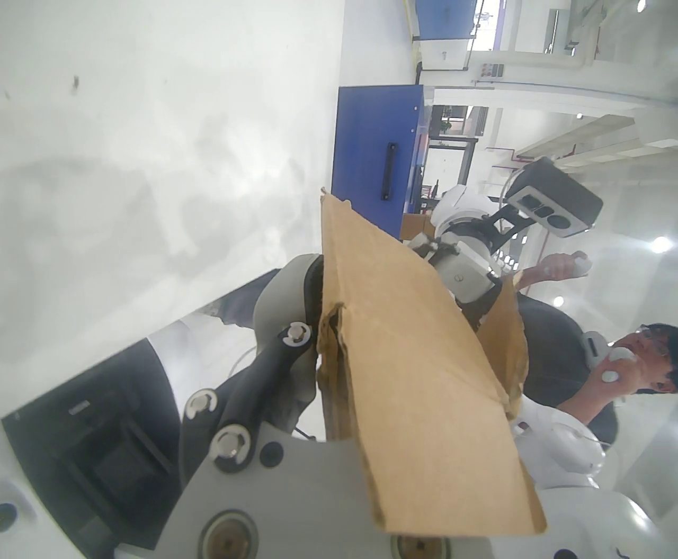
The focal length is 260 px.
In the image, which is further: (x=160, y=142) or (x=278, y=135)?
(x=278, y=135)

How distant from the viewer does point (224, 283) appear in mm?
342

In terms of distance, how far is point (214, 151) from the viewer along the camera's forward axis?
0.282 meters

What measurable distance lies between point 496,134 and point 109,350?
7893mm

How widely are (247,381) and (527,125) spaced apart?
26.360 ft

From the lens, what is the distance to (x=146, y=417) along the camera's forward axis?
645mm

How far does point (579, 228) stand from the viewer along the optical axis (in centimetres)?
19.8

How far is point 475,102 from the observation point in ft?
15.836

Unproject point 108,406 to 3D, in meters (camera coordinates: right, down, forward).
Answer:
(-0.531, 0.306, 0.576)

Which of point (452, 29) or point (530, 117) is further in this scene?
point (530, 117)

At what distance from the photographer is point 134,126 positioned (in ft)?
0.652

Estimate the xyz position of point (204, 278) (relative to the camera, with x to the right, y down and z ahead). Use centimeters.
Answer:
(-15.2, -0.1, 30.6)

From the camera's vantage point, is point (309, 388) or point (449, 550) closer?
point (449, 550)

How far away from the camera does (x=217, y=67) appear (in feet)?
0.853

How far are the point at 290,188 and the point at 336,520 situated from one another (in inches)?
18.19

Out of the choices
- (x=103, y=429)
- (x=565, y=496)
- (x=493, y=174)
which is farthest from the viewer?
(x=493, y=174)

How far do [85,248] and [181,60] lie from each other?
19.1cm

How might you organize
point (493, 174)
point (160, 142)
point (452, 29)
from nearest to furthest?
point (160, 142), point (452, 29), point (493, 174)

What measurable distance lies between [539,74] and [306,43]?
20.511 feet

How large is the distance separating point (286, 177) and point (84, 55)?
30.0cm

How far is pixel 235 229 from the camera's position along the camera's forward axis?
1.125ft

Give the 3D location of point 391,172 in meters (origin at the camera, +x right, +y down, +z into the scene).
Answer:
(0.158, -0.271, 0.642)

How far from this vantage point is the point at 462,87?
4661mm
